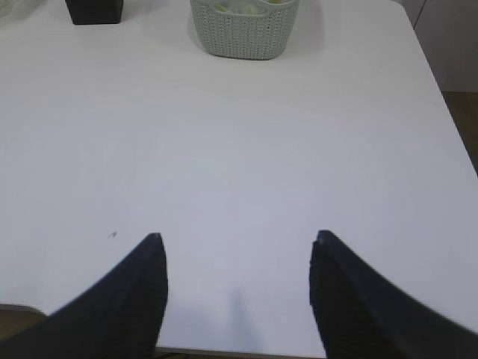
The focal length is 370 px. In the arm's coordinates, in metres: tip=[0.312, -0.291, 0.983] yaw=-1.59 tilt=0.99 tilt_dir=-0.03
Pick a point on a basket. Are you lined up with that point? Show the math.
Basket: pixel (228, 35)
Where the gripper would land if lowered vertically: (228, 336)
Error right in the picture ≈ -0.001 m
Error up in the picture ≈ 0.376 m
Picture right, in the arm's axes = (cos(yaw), sin(yaw)) = (cos(-1.59), sin(-1.59)) = (-0.019, -1.000)
Picture up, in the arm's axes = (-sin(yaw), cos(yaw)) = (1.000, -0.019)
Move = error right × picture right + error up × picture up = -0.001 × (-0.019, -1.000) + 0.376 × (1.000, -0.019) = (0.376, -0.006) m
New position = tip + move = (0.312, -0.291) + (0.376, -0.006) = (0.688, -0.297) m
Distance to move = √(0.376² + (-0.006)²) = 0.376 m
Lined up (within 0.02 m)? 0.376 ≥ 0.02, so no
